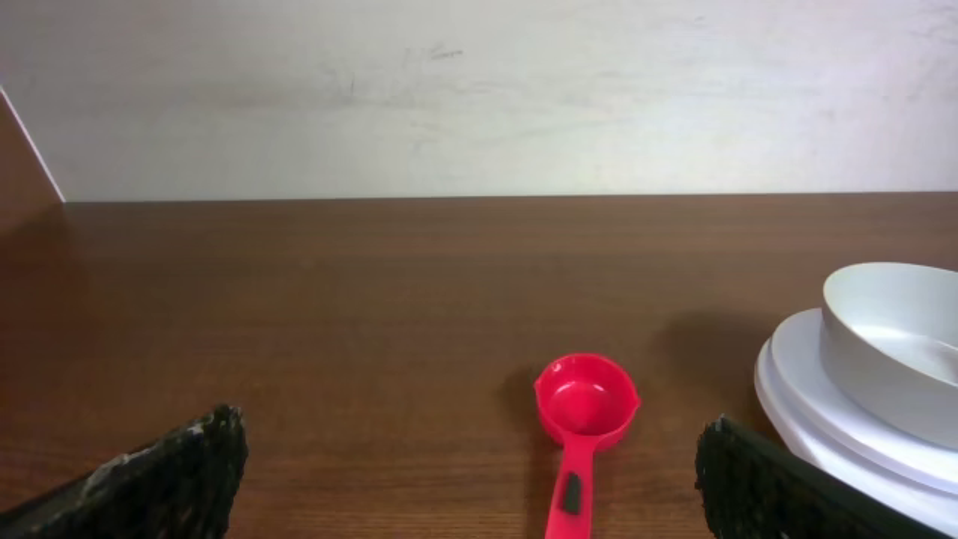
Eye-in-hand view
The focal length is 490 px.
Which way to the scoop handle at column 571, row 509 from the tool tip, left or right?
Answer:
right
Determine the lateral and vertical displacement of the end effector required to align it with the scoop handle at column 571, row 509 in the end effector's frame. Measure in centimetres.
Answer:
right 4.5 and down 13.6
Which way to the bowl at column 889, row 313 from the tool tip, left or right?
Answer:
right
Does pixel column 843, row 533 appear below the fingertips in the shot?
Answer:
yes
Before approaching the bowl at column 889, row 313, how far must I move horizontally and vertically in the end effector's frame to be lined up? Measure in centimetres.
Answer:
right 26.1 and down 8.7
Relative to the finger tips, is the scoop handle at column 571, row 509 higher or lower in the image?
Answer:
lower
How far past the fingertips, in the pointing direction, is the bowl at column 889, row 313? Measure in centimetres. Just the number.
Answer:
19.2
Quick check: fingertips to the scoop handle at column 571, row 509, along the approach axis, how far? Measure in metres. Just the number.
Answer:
0.089
